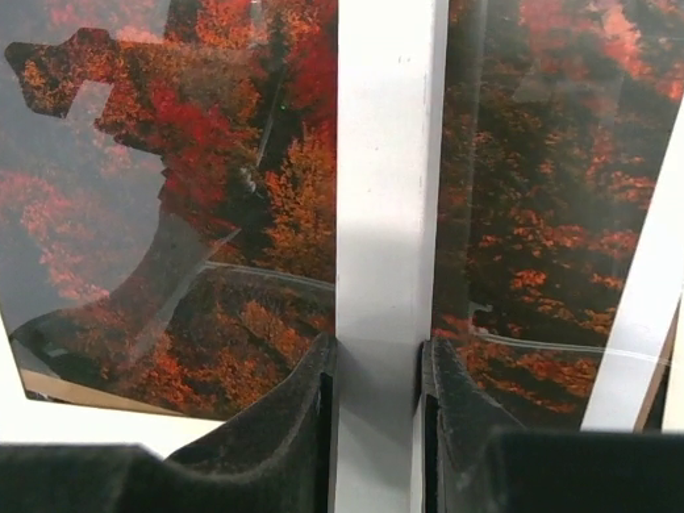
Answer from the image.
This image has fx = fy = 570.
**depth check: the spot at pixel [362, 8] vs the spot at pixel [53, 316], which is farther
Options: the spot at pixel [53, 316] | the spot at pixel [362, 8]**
the spot at pixel [53, 316]

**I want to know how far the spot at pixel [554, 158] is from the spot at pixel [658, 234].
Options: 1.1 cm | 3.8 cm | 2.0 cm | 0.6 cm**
3.8 cm

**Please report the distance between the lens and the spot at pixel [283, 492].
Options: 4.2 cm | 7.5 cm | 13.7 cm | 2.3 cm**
7.5 cm

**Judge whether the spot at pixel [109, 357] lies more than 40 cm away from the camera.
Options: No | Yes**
No

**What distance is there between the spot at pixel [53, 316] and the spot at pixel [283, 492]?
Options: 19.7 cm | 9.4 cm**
19.7 cm

